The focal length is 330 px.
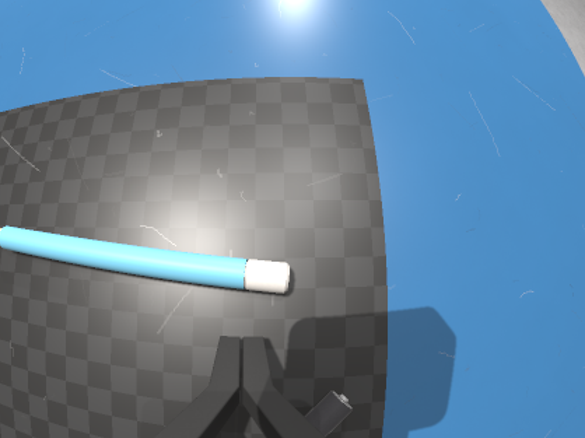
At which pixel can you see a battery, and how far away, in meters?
(319, 417), 0.094 meters

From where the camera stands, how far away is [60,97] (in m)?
0.130

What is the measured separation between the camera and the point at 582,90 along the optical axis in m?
0.155

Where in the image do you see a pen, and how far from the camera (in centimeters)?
[147, 260], 10.3 centimeters

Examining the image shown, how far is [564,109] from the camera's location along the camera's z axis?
0.483 feet

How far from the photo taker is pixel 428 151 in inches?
5.17

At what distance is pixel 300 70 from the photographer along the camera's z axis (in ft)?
0.453

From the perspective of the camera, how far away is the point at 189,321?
108 millimetres

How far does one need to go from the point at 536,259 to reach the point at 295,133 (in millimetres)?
123

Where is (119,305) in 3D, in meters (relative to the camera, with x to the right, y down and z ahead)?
(-0.063, 0.033, 0.108)

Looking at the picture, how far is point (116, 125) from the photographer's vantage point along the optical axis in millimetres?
126

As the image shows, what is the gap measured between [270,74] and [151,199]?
0.245ft

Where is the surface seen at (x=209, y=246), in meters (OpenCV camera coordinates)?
(-0.030, 0.010, 0.116)

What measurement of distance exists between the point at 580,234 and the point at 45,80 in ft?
0.972

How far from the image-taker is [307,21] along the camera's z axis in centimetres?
14.7
